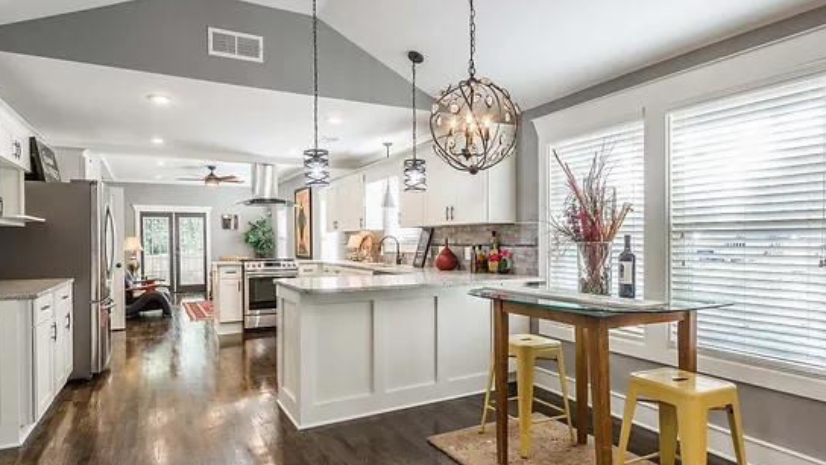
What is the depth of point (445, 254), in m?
4.992
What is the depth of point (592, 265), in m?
2.359
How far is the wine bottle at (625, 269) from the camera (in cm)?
234.2
